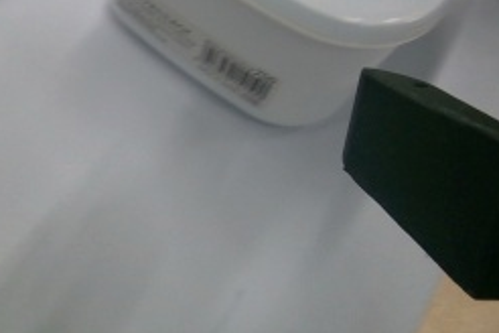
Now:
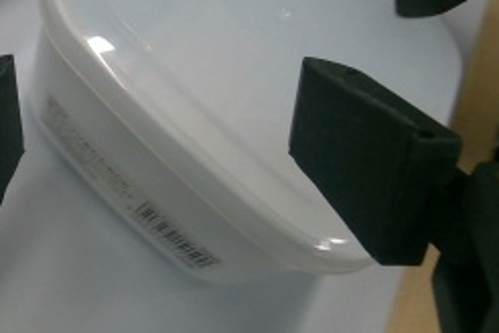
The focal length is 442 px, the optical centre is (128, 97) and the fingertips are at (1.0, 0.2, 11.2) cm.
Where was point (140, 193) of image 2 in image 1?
[201, 34]
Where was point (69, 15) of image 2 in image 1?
out of view
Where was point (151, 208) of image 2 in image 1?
[211, 46]
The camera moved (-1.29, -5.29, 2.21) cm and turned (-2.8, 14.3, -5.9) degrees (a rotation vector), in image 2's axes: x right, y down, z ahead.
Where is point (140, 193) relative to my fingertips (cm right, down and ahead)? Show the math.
In image 1: (201, 34)
Lens distortion: small
With the camera's turn undone = (201, 34) rotated by (2.8, -14.3, 5.9) degrees = (97, 15)
Shift in y = 15 - 193 = -178 px
Pixels from centre = 15 - 97 = -82 px
Depth = (focal length · move down - pixels from centre · move ahead) / shift = (442 · (-5.29) - (-82) · 2.21) / (-178) = (-2338.18 - (-181.22)) / (-178) = -2156.96 / (-178) = 12.1 cm
Right of the camera = (x - centre x) · depth / focal length = (140 - 128) · 12.1 / 442 = 0.3 cm
Down from the camera = (y - centre y) · depth / focal length = (193 - 97) · 12.1 / 442 = 2.6 cm
From the fingertips = (right, down, depth) - fingertips = (0.3, 2.6, 12.1) - (1.0, 0.2, 11.2) = (-0.7, 2.4, 0.9) cm
Would the fingertips close on that exact spot? no
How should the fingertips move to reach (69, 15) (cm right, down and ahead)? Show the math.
In image 1: out of view, so can't triangulate
Depth ≈ 10.6 cm
Right of the camera = (x - centre x) · depth / focal length = (69 - 128) · 10.6 / 442 = -1.4 cm
Down from the camera = (y - centre y) · depth / focal length = (15 - 97) · 10.6 / 442 = -2.0 cm
From the fingertips = (right, down, depth) - fingertips = (-1.4, -2.0, 10.6) - (1.0, 0.2, 11.2) = (-2.4, -2.2, -0.6) cm
Would the fingertips close on that exact spot? no
